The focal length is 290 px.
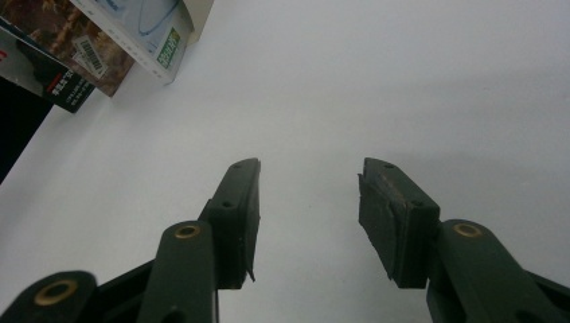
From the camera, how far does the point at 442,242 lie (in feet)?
0.22

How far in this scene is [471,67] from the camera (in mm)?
148

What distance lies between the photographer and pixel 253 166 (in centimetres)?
9.8

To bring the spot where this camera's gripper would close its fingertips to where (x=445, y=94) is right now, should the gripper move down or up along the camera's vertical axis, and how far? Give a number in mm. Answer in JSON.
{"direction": "up", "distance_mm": 40}

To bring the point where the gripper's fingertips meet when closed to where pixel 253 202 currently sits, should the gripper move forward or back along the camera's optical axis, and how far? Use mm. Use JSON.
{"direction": "back", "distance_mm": 26}

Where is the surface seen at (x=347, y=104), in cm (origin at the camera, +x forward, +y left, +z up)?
(17.6, -3.8, 3.4)

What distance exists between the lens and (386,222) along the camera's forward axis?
0.08 m

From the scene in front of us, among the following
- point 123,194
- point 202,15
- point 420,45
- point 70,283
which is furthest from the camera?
point 202,15

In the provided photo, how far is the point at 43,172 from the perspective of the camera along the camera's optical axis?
37.3cm

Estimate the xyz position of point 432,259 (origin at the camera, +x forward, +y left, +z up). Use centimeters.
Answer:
(7.1, -3.6, -2.4)

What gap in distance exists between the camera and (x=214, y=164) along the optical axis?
8.37 inches

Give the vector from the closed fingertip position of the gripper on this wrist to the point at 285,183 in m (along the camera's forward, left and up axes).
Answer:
(0.061, 0.008, -0.007)

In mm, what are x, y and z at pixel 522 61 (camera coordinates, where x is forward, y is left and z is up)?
(136, -112, 47)

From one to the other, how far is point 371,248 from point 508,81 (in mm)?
100

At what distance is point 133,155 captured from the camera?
0.28 m

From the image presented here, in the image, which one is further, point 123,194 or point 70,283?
point 123,194

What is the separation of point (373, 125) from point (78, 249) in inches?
10.41

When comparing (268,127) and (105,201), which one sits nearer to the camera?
(268,127)

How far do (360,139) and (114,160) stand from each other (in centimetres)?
24.9

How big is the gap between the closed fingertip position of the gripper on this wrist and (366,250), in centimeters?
4.9

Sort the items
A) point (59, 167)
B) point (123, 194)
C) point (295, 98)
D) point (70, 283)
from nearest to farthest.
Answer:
point (70, 283), point (295, 98), point (123, 194), point (59, 167)

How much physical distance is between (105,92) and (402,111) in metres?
0.36

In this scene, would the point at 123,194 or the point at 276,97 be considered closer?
the point at 276,97

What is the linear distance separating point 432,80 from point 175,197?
0.612 feet

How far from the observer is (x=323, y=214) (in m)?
0.15

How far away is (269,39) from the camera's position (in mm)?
250

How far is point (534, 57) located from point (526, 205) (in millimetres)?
73
